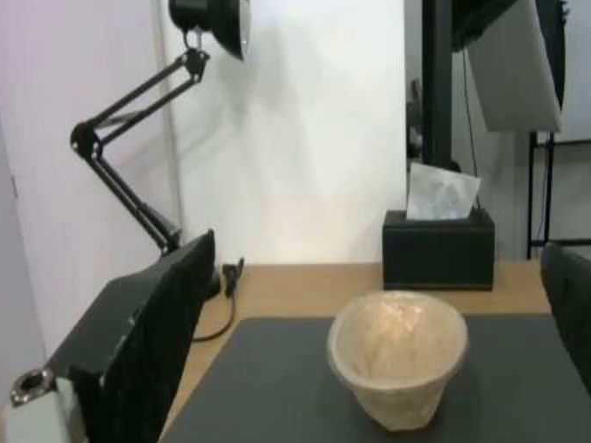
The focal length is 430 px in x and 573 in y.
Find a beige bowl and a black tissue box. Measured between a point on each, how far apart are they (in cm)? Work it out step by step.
Beige bowl: at (395, 343), depth ≈ 53.2 cm
Black tissue box: at (427, 254), depth ≈ 76.0 cm
Difference in the image plane ≈ 12.1 cm
Depth difference = 76.0 - 53.2 = 22.8 cm
Total distance = sqrt(difference in the image plane^2 + depth difference^2) = sqrt(12.1^2 + 22.8^2) = 25.8 cm
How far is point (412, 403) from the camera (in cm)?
40.9
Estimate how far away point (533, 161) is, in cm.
282.4
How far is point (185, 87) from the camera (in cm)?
77.3
